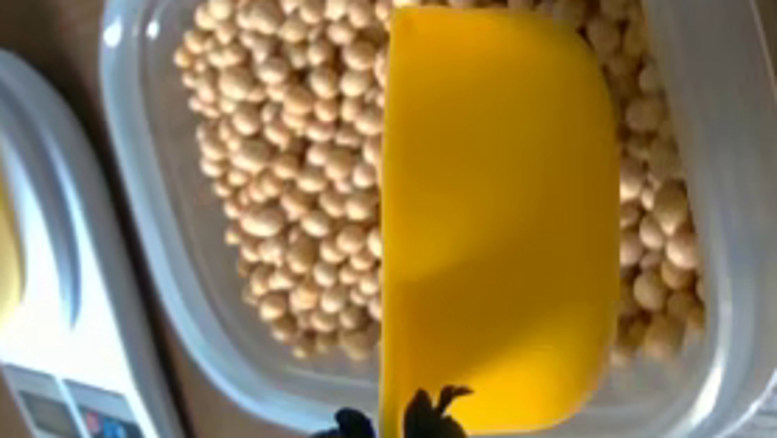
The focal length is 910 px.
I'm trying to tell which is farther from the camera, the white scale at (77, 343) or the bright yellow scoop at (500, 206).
The white scale.
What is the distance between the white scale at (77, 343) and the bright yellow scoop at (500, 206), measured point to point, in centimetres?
Approx. 34.3 cm.
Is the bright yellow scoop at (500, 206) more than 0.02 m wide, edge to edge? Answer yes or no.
Yes.
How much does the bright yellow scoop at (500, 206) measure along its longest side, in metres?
Approx. 0.055 m.
